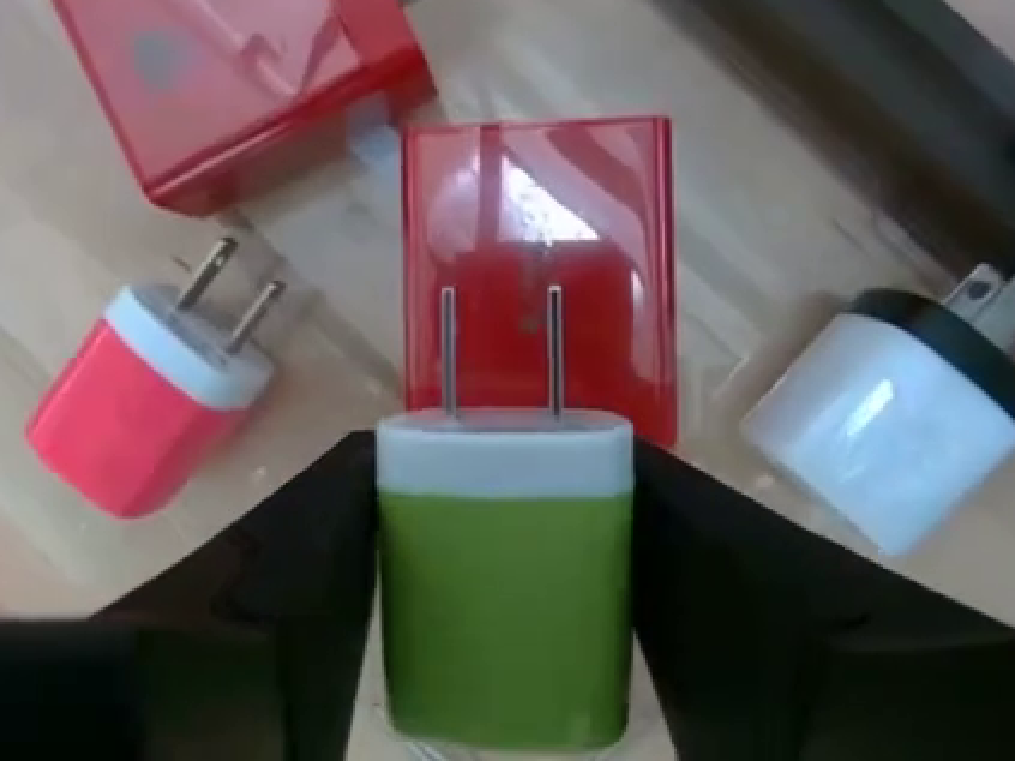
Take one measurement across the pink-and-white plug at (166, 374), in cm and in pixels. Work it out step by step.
Real span ≈ 3.0 cm
Edges: (99, 320), (234, 429)
Apparent span = √((234 − 99)² + (429 − 320)²) = 174 px
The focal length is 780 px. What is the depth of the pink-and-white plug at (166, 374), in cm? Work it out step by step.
Depth = focal length × real span ÷ apparent span = 780 × 3.0 ÷ 174 = 13.4 cm
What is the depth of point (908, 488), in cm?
11.4
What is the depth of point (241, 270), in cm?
16.3
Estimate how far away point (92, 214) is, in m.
0.168
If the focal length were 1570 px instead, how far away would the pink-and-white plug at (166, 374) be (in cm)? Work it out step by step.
Depth = focal length × real span ÷ apparent span = 1570 × 3.0 ÷ 174 = 27.1 cm
